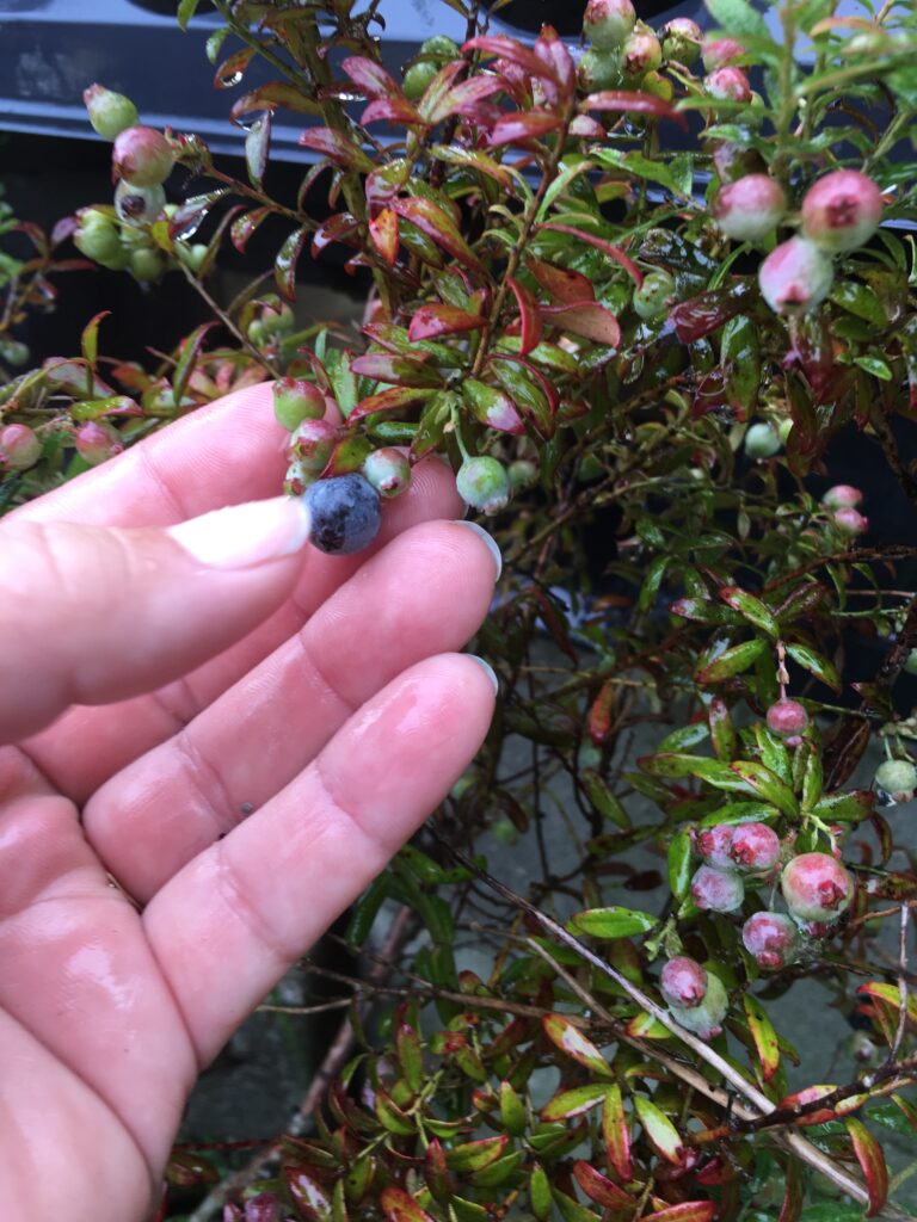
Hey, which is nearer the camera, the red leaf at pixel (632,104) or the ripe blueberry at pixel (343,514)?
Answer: The red leaf is closer to the camera.
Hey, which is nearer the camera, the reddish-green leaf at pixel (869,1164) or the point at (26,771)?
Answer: The reddish-green leaf at pixel (869,1164) is closer to the camera.
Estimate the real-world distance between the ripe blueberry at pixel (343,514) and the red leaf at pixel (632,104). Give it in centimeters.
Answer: roughly 7.9 centimeters
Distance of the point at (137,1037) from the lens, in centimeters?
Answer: I'd say 25.5 centimeters.
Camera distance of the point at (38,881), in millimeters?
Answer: Approximately 275 millimeters.
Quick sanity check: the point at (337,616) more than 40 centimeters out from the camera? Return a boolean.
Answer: False
